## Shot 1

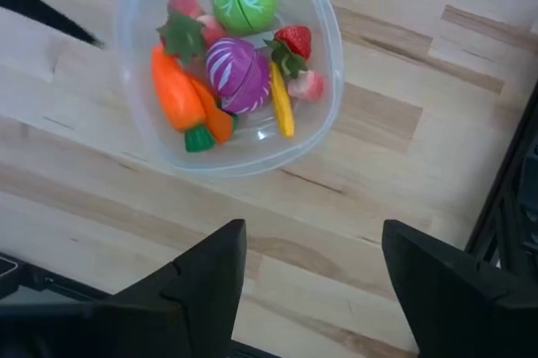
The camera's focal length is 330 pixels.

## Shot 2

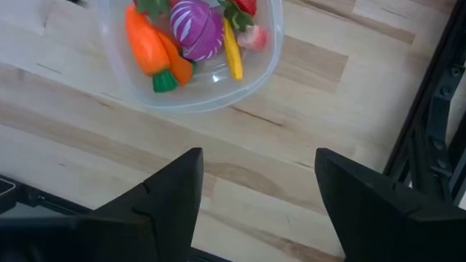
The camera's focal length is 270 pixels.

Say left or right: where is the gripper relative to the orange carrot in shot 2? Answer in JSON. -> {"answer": "right"}
